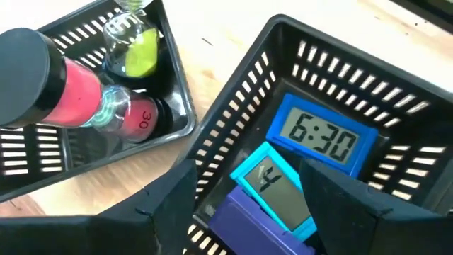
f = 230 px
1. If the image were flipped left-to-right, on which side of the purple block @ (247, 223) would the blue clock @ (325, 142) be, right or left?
Left.
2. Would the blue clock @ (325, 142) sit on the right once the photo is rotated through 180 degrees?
No.
